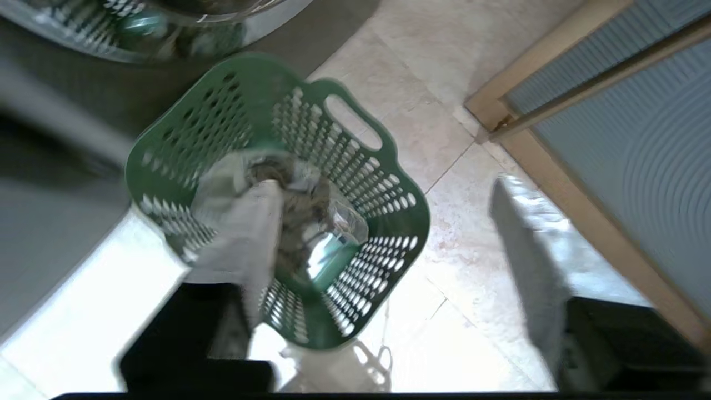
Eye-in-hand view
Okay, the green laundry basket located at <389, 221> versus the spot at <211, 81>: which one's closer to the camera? The spot at <211, 81>
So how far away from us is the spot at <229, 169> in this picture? 71.1 cm
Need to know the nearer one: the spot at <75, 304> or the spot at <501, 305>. The spot at <75, 304>
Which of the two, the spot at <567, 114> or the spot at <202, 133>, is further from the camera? The spot at <567, 114>
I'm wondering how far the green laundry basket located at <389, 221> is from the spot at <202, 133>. 35.5 cm
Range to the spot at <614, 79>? 50.2 cm
